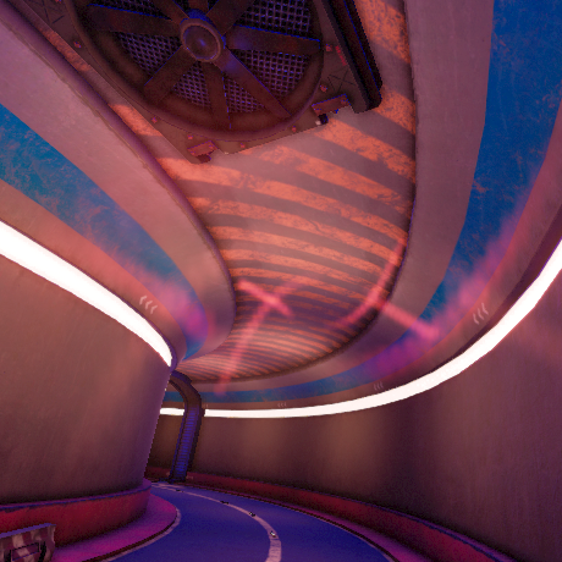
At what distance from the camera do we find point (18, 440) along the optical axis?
1199 centimetres

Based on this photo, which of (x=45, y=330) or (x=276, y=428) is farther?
(x=276, y=428)

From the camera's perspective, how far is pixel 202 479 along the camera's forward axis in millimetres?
44291

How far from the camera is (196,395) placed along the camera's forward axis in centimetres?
4869

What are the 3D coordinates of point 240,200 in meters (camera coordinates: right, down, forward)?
(-1.41, -2.90, 14.89)

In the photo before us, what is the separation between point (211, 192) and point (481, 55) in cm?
965

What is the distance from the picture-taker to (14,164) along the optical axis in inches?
446

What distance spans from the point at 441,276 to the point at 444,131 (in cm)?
679

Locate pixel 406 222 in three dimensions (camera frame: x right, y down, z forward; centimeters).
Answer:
(455, -206, 1377)

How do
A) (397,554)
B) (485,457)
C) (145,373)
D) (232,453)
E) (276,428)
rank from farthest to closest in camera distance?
(232,453)
(276,428)
(145,373)
(397,554)
(485,457)

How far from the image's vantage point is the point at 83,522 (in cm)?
1378

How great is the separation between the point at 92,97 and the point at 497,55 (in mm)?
9549

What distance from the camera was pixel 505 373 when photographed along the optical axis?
1167 centimetres

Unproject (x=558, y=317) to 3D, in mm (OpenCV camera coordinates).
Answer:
(6229, 804, 8067)

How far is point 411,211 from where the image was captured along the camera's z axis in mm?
13126

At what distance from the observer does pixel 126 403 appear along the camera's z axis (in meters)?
17.2

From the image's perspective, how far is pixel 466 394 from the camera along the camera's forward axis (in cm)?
1535

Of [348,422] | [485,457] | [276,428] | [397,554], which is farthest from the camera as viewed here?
[276,428]

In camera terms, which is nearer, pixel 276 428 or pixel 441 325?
pixel 441 325

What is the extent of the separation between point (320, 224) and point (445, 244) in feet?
16.2

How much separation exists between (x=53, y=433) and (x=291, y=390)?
27338mm

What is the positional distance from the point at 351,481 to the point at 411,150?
25184 mm
